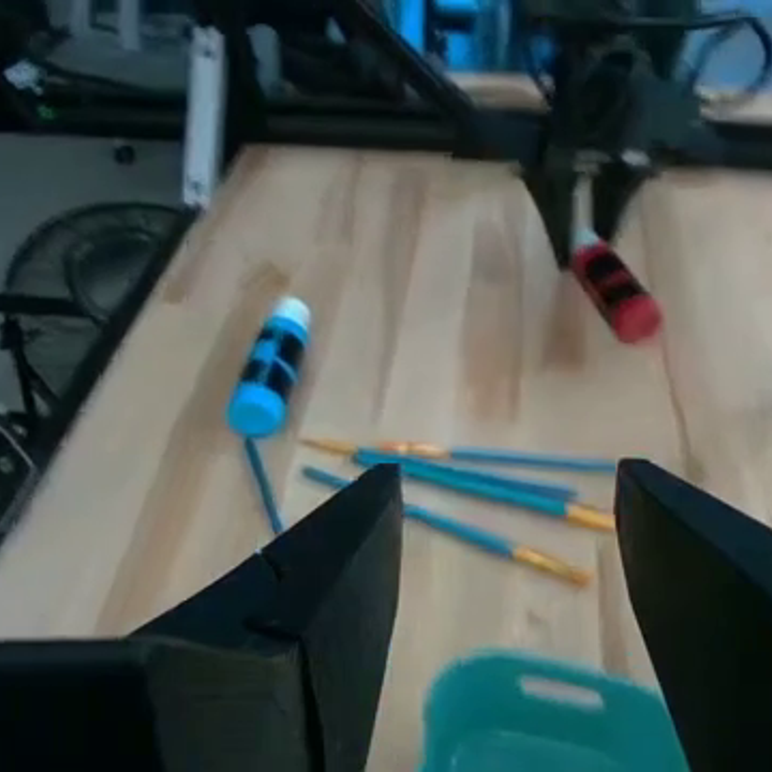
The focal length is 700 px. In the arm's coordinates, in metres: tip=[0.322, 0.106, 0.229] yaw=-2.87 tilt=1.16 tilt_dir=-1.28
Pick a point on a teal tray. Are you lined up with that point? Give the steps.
Teal tray: at (530, 715)
Where the gripper would land if it went straight down: below the picture
Offset right in the picture ≈ 0.010 m
Offset up in the picture ≈ 0.046 m
Picture right, in the arm's axes = (cos(yaw), sin(yaw)) = (cos(-2.87), sin(-2.87)) = (-0.963, -0.268)
Picture up, in the arm's axes = (-sin(yaw), cos(yaw)) = (0.268, -0.963)
Move = offset right × picture right + offset up × picture up = 0.010 × (-0.963, -0.268) + 0.046 × (0.268, -0.963) = (0.003, -0.047) m
New position = tip + move = (0.322, 0.106) + (0.003, -0.047) = (0.325, 0.059) m
Length of the move = √(0.003² + (-0.047)²) = 0.047 m
Lined up (within 0.02 m)? 0.047 ≥ 0.02, so no
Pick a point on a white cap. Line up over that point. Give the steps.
White cap: at (292, 307)
Where the gripper would land if it went straight down: below the picture
Offset right in the picture ≈ -0.132 m
Offset up in the picture ≈ 0.302 m
Picture right, in the arm's axes = (cos(yaw), sin(yaw)) = (cos(-2.87), sin(-2.87)) = (-0.963, -0.268)
Picture up, in the arm's axes = (-sin(yaw), cos(yaw)) = (0.268, -0.963)
Move = offset right × picture right + offset up × picture up = -0.132 × (-0.963, -0.268) + 0.302 × (0.268, -0.963) = (0.208, -0.255) m
New position = tip + move = (0.322, 0.106) + (0.208, -0.255) = (0.530, -0.149) m
Length of the move = √(0.208² + (-0.255)²) = 0.329 m
Lined up before moving (within 0.02 m)? 0.329 ≥ 0.02, so no
